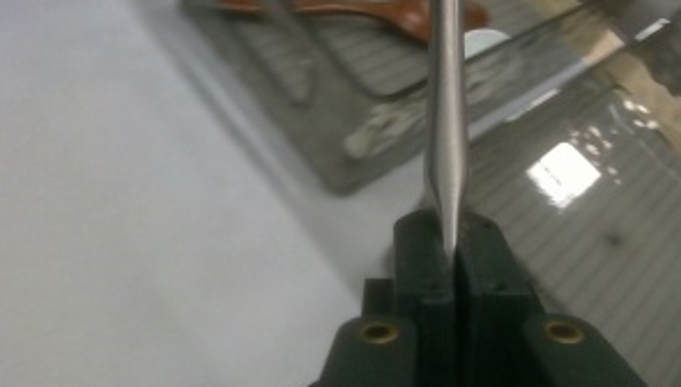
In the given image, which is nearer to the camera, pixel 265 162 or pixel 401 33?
pixel 265 162

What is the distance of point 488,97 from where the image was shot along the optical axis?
0.278 m

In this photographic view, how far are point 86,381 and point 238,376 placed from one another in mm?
54

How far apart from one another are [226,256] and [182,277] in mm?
20

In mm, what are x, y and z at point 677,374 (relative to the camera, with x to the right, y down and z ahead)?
(180, 97, 244)

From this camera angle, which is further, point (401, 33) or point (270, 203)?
point (401, 33)

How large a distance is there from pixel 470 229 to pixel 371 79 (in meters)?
0.220

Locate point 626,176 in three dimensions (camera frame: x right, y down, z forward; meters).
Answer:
(0.188, -0.012, 0.310)

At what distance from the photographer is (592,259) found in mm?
270

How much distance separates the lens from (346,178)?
9.38 inches

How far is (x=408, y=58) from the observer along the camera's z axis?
31.6 centimetres

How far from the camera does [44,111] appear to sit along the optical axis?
24.5cm

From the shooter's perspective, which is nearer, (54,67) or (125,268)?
(125,268)

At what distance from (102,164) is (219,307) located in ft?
0.280

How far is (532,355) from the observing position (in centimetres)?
6.3

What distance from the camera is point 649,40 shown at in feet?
1.039

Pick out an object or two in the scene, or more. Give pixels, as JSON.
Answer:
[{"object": "shaft", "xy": [442, 88]}]

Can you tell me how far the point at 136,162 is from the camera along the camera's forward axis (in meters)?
0.242
